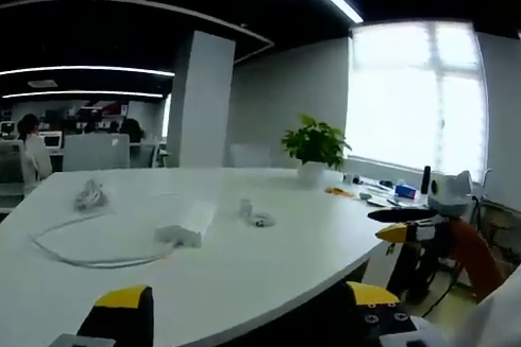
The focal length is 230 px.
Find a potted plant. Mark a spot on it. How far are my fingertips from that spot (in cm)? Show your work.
Where the fingertips would meet: pixel (237, 270), depth ≈ 12.4 cm
Potted plant: pixel (316, 146), depth ≈ 106.0 cm
Ahead = object depth - fingertip depth = 106.0 - 12.4 = 93.6 cm
Right of the fingertips ≈ 37.0 cm
Down from the fingertips ≈ -23.3 cm
Straight-line distance = √(ahead² + right² + down²) = √(93.6² + 37.0² + (-23.3)²) = 103.3 cm
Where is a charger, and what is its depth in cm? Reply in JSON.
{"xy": [255, 214], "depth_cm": 59.0}
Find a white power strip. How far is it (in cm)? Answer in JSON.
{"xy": [182, 235], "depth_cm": 39.6}
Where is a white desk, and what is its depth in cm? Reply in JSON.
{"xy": [211, 284], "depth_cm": 28.6}
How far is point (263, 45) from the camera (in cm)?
318.1
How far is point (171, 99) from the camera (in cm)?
322.1
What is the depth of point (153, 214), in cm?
52.7
